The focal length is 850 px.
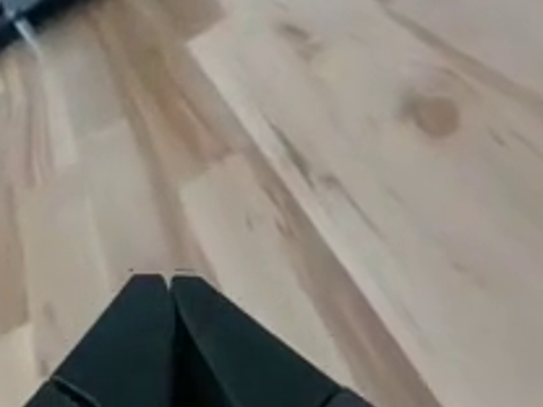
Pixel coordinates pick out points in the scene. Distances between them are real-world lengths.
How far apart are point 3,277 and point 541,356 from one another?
0.886 ft

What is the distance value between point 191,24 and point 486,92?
24.3cm

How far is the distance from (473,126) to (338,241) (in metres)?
0.07

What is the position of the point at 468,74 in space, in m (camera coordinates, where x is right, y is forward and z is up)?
(0.080, 0.378, 0.055)

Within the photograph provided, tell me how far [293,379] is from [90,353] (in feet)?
0.06

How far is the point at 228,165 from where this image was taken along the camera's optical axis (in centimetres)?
40.8

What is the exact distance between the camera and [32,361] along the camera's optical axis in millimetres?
366

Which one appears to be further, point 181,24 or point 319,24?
point 181,24

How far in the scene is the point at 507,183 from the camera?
1.051ft

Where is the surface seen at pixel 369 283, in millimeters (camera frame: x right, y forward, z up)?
(33, 314, -28)

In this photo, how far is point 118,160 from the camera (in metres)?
0.46

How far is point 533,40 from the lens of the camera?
1.229 feet

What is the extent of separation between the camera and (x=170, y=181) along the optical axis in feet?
1.38

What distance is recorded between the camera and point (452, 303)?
292mm

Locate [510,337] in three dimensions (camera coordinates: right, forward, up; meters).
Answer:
(0.069, 0.273, -0.040)

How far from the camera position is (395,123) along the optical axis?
0.37 m

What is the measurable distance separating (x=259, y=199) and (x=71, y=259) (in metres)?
0.10

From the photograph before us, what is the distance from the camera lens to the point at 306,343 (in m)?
0.31

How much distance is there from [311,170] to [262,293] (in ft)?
0.23
